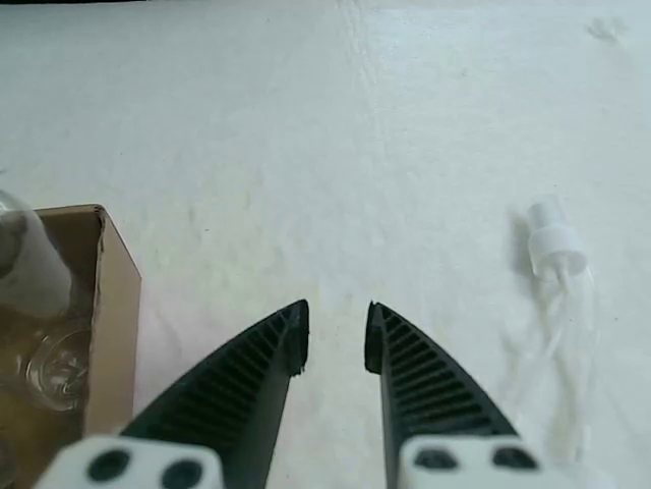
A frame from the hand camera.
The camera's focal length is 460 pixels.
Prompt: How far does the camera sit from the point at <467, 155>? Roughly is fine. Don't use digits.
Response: Twenty-eight centimetres.

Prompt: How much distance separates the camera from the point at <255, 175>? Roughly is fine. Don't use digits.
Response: Twenty-six centimetres.

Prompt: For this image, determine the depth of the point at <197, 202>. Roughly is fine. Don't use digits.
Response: Twenty-four centimetres.

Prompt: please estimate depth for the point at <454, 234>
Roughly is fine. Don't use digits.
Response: Twenty-four centimetres.

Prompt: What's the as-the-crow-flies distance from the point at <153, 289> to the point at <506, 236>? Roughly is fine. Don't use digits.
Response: Eighteen centimetres.

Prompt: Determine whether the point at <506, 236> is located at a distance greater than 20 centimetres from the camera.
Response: Yes.

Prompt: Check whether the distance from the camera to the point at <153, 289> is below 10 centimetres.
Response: No.

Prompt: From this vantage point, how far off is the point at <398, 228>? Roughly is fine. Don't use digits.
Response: Twenty-four centimetres.

